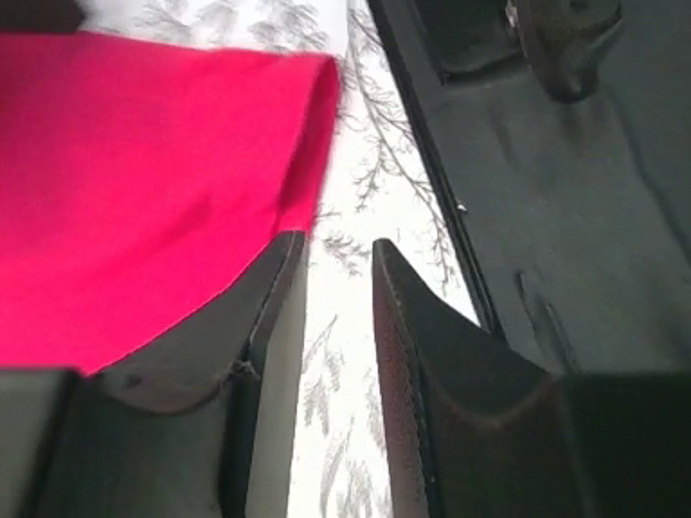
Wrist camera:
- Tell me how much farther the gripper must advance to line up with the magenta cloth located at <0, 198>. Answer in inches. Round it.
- approx. 3 inches
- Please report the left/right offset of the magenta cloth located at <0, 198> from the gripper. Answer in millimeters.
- 127 millimeters left
